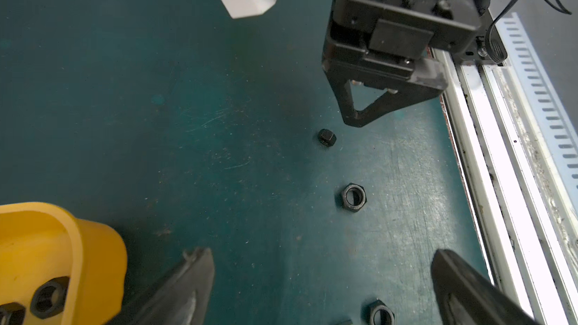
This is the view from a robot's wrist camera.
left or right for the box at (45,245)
Left!

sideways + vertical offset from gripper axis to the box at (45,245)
9.7 in left, 3.7 in down.

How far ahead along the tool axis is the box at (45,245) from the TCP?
3.2 in forward.

